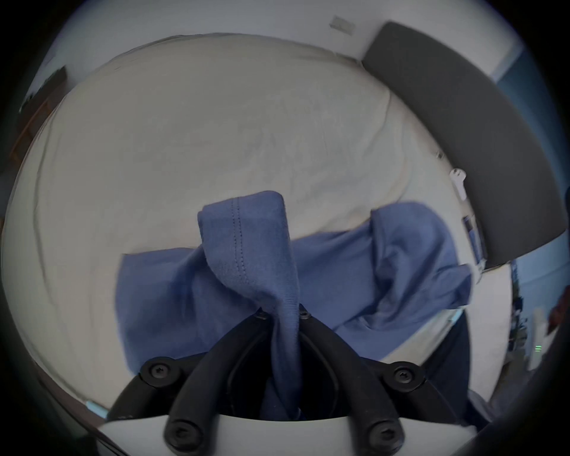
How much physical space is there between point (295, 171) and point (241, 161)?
68 mm

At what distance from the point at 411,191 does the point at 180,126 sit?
42.0 cm

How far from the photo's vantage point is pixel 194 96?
216mm

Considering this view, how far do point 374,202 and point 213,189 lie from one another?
21.7 centimetres

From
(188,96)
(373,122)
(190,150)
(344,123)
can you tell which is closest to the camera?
(190,150)

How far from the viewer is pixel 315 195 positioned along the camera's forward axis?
7.85 inches

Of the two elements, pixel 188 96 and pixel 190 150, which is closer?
pixel 190 150

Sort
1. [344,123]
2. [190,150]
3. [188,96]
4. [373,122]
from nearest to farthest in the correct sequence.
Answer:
[190,150] → [188,96] → [344,123] → [373,122]

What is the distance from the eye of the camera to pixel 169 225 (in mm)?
143

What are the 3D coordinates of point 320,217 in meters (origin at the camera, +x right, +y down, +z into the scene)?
(0.041, -0.013, 0.190)

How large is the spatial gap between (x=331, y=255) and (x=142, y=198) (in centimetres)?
21.7

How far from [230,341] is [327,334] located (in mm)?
45

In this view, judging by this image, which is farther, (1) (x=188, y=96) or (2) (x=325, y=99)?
(2) (x=325, y=99)

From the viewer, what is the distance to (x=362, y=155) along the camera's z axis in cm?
26.0

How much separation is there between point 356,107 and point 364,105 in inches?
2.38

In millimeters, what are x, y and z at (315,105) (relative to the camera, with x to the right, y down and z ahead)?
(63, -254, 285)

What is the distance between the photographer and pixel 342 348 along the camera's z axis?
0.059m

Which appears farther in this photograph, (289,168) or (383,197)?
(383,197)

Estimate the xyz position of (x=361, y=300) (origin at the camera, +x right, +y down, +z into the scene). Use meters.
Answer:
(0.083, 0.078, 0.162)

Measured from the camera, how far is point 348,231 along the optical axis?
7.33 inches

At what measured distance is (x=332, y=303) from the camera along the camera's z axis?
0.155 metres

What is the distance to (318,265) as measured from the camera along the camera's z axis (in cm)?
16.4

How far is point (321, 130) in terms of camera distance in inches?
9.98
